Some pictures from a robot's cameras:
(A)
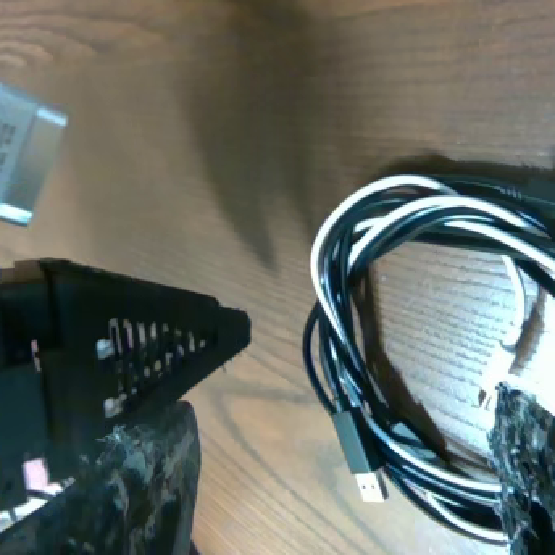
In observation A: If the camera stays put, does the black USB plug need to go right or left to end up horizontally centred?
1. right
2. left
2

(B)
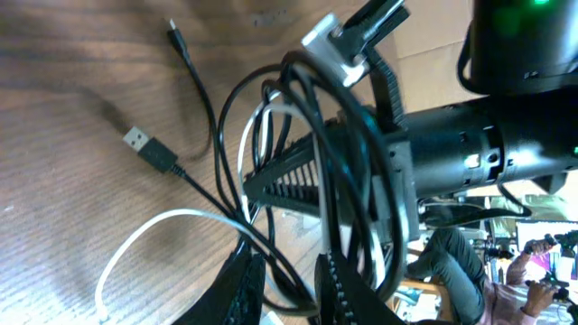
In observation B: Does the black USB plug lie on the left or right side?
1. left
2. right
1

